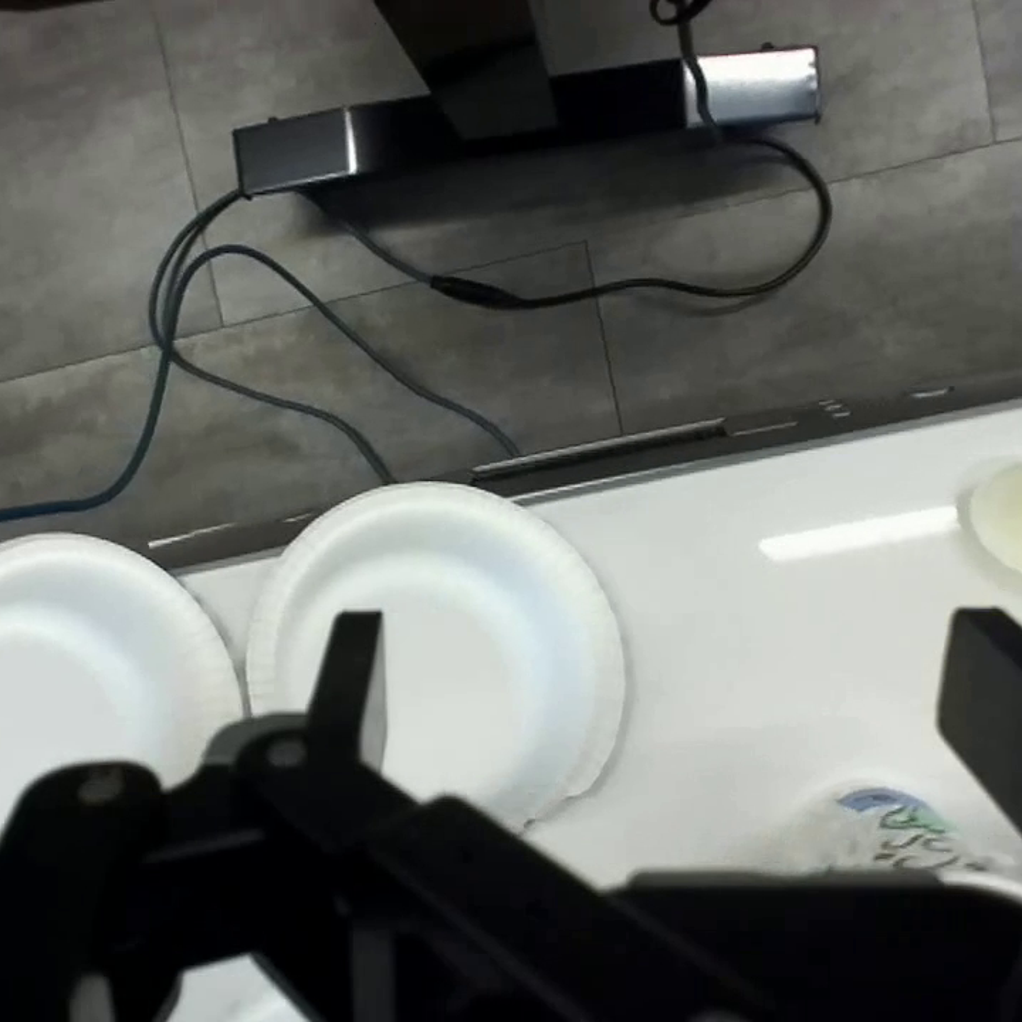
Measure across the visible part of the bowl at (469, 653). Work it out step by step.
Actual span ≈ 15.1 cm
Edge pixels: (290, 547), (619, 740)
Apparent span = sqrt((619 - 290)^2 + (740 - 547)^2) = 381 px
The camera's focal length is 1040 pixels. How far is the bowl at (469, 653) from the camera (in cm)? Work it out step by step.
Depth = focal length * actual span / apparent span = 1040 * 15.1 / 381 = 41.2 cm
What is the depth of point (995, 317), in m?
1.107
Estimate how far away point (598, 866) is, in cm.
42.5
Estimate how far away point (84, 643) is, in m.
0.443
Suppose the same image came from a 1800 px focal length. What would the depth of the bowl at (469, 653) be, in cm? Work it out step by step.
Depth = focal length * actual span / apparent span = 1800 * 15.1 / 381 = 71.3 cm
